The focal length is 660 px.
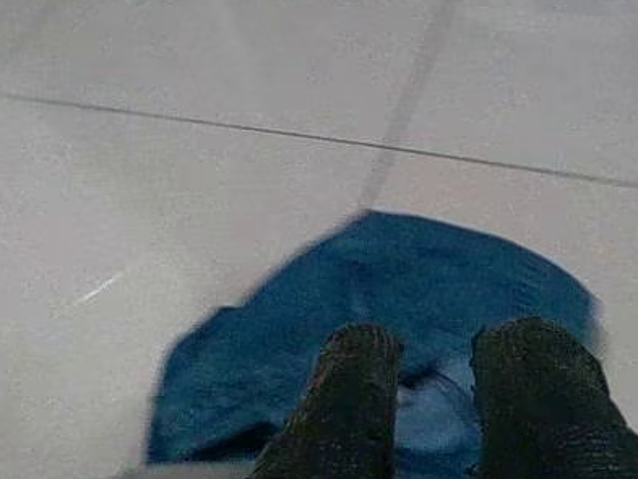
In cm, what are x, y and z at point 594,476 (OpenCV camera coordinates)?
(2.6, 2.2, 5.7)

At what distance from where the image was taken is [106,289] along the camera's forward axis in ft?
2.25

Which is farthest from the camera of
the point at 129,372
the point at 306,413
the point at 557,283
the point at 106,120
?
the point at 106,120

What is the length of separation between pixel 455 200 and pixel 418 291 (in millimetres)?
164

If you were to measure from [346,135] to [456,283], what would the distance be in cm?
28.5

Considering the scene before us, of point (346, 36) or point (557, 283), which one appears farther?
point (346, 36)

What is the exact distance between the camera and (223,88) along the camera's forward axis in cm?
84.6

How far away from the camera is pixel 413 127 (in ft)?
2.46

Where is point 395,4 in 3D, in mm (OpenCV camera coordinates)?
(103, -309, 882)

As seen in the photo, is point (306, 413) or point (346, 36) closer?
point (306, 413)

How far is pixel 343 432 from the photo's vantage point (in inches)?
2.64

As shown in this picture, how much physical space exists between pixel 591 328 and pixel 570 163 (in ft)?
0.80

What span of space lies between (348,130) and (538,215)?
0.24 meters

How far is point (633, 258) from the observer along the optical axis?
59.1 centimetres

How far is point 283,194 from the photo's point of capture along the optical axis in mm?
722

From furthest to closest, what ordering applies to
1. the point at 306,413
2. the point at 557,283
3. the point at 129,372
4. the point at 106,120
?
the point at 106,120 → the point at 129,372 → the point at 557,283 → the point at 306,413

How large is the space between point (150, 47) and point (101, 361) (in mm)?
465

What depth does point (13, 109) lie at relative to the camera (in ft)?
2.93

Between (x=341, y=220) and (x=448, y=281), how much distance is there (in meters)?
0.18

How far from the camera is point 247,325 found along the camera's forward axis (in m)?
0.54

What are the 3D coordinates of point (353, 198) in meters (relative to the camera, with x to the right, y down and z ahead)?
(0.038, -0.042, 0.699)

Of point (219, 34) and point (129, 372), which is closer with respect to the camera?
point (129, 372)

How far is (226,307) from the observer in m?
0.61
